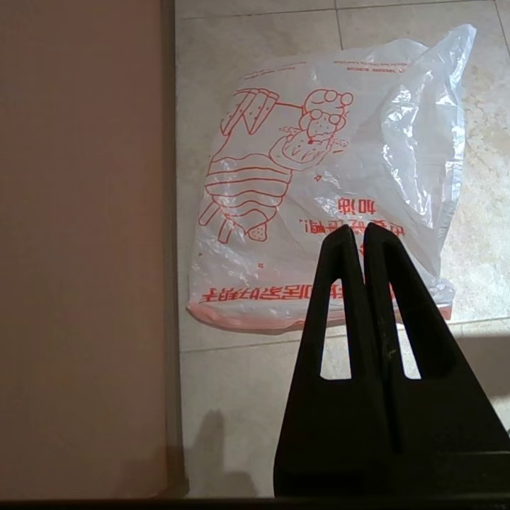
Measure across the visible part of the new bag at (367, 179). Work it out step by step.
Real size ≈ 36.8 cm
Edges: (208, 166), (460, 187)
Apparent size = √((460 - 208)² + (187 - 166)²) = 253 px
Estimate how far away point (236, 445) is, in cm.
66.2
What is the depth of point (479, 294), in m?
0.72
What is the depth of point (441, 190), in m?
0.58
